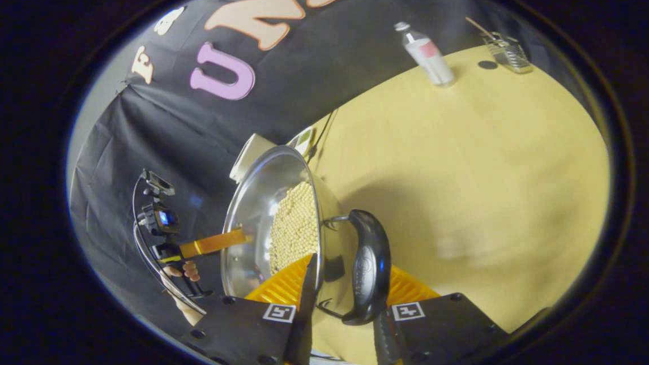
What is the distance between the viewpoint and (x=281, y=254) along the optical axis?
23.3 cm

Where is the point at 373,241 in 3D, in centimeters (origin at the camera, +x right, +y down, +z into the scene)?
(2.4, 3.3, 8.3)

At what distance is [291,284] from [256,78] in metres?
0.560

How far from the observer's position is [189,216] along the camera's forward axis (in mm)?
777

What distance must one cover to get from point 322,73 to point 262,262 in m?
0.509

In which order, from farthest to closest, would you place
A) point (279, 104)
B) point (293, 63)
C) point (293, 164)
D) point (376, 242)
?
1. point (279, 104)
2. point (293, 63)
3. point (293, 164)
4. point (376, 242)

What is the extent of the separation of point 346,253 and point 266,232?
0.619 ft

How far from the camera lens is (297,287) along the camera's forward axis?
0.091 m

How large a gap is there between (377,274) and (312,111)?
1.820ft

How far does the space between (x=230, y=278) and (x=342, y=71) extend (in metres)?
0.579

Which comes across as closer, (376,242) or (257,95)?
(376,242)

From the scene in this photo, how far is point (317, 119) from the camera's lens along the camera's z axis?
56.3 centimetres

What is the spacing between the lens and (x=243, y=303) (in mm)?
64

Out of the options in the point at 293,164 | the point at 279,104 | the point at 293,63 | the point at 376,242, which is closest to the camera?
the point at 376,242

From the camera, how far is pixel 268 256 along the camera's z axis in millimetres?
260

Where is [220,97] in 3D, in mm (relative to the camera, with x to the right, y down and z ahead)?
(-369, -329, 489)

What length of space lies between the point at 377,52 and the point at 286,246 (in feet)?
1.681

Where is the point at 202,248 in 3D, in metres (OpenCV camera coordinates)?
(-0.200, 0.119, 0.227)

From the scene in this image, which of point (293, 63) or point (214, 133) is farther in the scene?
point (214, 133)

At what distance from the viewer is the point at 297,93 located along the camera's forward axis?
0.473 meters

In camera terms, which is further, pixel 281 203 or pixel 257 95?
pixel 257 95

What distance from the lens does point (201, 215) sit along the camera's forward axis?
819 millimetres

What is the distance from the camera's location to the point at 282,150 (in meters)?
0.223
